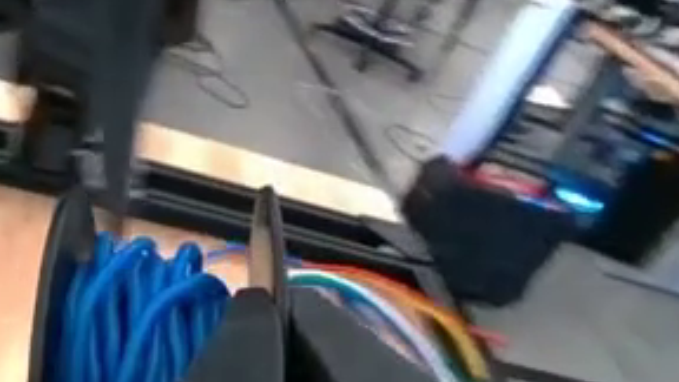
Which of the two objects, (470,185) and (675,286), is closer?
(470,185)

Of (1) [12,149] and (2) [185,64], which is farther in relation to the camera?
(2) [185,64]

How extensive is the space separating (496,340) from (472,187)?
0.472 meters

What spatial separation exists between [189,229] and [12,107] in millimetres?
210

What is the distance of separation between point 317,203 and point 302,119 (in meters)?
2.300

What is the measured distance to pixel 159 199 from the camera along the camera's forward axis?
652mm

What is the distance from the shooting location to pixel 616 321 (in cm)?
281.3

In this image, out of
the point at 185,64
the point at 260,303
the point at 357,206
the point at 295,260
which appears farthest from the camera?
the point at 185,64

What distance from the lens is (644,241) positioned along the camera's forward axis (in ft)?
10.611

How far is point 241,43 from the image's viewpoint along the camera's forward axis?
3529 millimetres

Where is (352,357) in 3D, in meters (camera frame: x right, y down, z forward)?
(0.001, 0.017, 0.081)

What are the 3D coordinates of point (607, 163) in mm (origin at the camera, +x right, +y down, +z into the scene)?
(1050, -109, 3264)

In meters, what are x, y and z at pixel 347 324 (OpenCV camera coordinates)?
(0.001, 0.016, 0.090)

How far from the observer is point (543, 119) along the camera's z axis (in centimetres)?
365.3

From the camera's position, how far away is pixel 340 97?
3466 mm

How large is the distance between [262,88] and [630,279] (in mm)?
1648

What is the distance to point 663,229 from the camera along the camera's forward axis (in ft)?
10.533

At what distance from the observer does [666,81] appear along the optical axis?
3.022m

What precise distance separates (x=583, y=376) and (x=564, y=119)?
4.880 feet

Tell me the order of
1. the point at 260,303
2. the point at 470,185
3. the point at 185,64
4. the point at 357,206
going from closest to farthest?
the point at 260,303 < the point at 357,206 < the point at 470,185 < the point at 185,64

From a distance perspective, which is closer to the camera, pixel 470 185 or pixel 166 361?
pixel 166 361

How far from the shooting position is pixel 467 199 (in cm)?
223.3

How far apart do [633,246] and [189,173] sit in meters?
2.861
